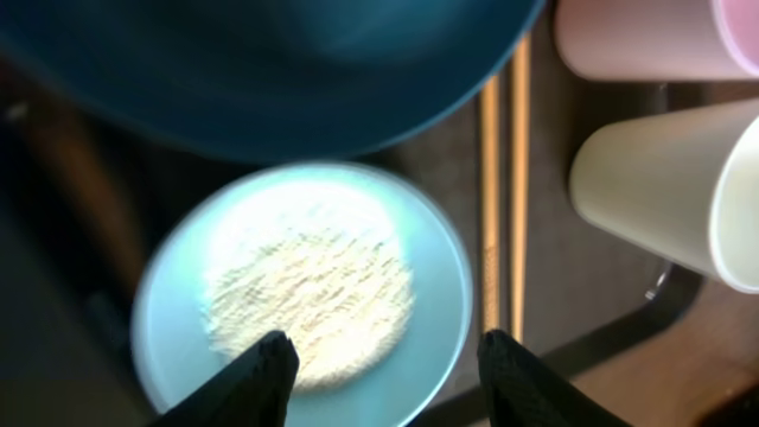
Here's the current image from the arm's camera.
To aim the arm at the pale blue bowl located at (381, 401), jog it zero millimetres to the right and ninety-three millimetres down.
